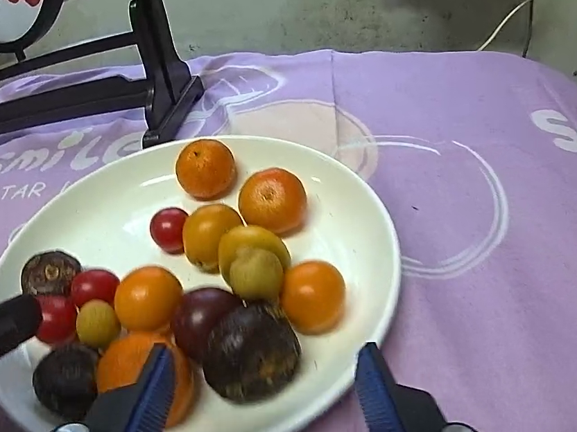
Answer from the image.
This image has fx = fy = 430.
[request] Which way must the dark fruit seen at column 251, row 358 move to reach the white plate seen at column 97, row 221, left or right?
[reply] Left.
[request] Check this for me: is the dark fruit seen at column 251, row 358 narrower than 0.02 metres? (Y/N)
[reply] N.
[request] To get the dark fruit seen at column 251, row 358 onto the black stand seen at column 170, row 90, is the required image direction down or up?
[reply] Up.
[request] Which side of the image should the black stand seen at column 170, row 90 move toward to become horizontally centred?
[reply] Right.
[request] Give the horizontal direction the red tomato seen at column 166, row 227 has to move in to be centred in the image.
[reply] Right.
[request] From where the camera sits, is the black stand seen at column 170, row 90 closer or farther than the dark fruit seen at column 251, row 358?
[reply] Farther.
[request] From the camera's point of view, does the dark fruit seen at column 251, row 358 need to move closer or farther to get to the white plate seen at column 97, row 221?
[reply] Farther.
